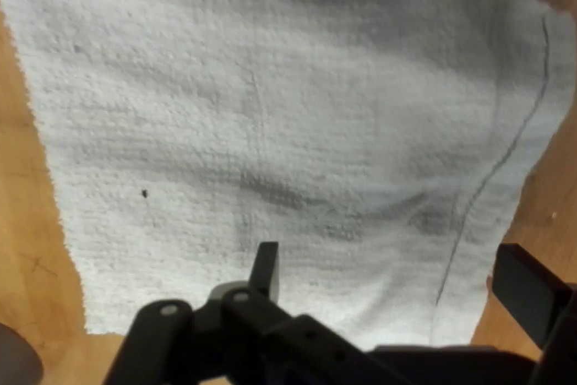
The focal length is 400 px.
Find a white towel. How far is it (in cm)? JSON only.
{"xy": [288, 126], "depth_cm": 17.5}
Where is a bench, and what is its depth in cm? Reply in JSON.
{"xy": [1, 204], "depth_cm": 21.7}
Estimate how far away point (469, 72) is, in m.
0.160
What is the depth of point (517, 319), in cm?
14.3
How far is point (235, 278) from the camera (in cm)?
22.2
